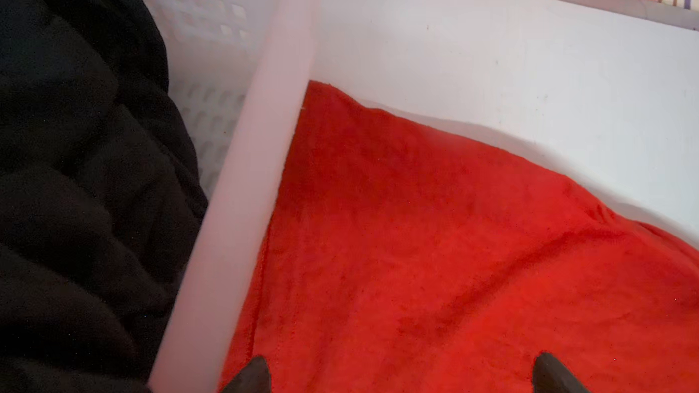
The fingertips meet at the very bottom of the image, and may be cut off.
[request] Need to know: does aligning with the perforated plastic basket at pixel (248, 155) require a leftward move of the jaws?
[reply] Yes
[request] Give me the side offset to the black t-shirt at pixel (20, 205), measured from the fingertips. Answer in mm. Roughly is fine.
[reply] 109 to the left
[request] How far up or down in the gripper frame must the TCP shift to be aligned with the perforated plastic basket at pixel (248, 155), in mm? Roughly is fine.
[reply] 52 up
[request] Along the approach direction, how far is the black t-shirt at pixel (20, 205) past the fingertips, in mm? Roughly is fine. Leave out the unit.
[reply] 26
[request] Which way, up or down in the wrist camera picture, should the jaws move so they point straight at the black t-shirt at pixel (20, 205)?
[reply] up
